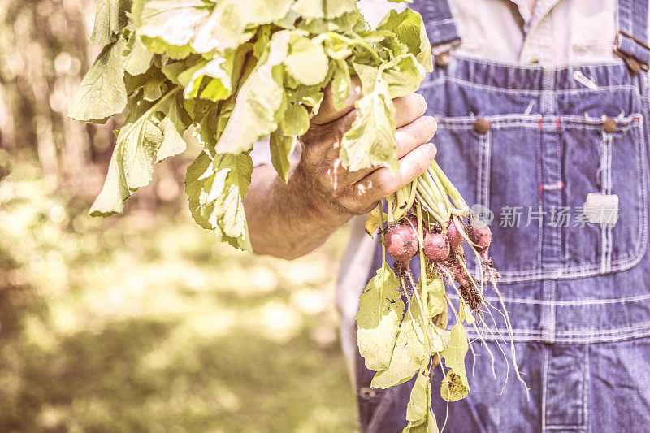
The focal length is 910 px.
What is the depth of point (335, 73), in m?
0.615
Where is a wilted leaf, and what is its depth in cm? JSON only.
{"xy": [379, 318], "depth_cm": 66.4}
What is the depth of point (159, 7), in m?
0.585
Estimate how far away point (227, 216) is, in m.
0.616
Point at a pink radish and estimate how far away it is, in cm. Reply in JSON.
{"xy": [401, 242], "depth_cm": 66.5}
